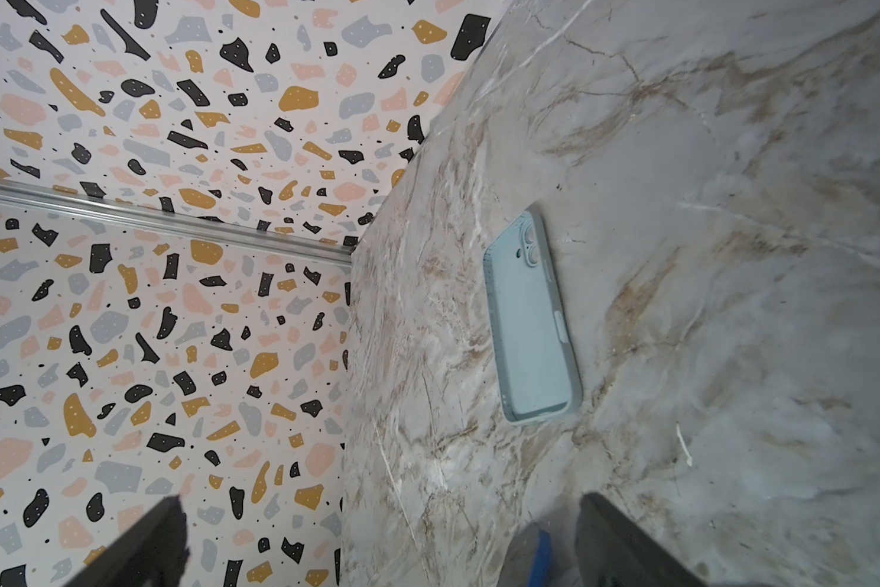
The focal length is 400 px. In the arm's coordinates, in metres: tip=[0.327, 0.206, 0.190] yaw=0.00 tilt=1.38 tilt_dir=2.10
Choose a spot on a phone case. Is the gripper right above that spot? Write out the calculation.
Phone case: pixel (541, 389)
Where the gripper would land: (827, 532)
Gap right in the picture ≈ -0.122 m
Gap up in the picture ≈ 0.087 m
Picture right, in the arm's axes = (cos(yaw), sin(yaw)) = (cos(0.00), sin(0.00)) = (1.000, 0.000)
Picture up, in the arm's axes = (-sin(yaw), cos(yaw)) = (0.000, 1.000)
Move = gap right * picture right + gap up * picture up = -0.122 * (1.000, 0.000) + 0.087 * (0.000, 1.000) = (-0.122, 0.087) m
New position = tip + move = (0.327, 0.206) + (-0.122, 0.087) = (0.205, 0.293) m
Length of the move = sqrt((-0.122)^2 + 0.087^2) = 0.150 m
Lined up (within 0.02 m)? 0.150 >= 0.02, so no
